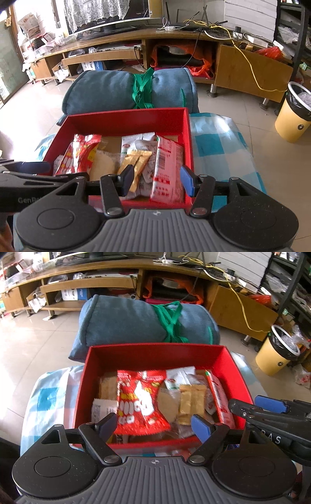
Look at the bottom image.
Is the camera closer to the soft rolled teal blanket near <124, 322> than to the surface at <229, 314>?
Yes.
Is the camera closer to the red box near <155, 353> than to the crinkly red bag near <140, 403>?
No.
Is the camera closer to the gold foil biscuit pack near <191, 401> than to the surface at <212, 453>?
No.
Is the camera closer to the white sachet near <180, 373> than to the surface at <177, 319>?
Yes.
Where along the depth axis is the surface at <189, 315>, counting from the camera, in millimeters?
Roughly 360 mm.
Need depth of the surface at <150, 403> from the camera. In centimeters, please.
Its depth is about 18.7 cm.
